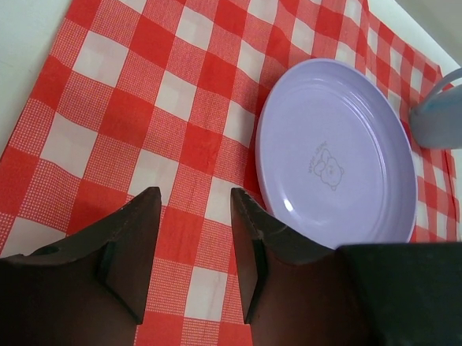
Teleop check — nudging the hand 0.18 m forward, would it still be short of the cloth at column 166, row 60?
No
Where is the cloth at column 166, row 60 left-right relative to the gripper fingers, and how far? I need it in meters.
0.027 m left, roughly.
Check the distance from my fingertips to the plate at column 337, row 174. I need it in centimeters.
19.4 cm from the fingertips.
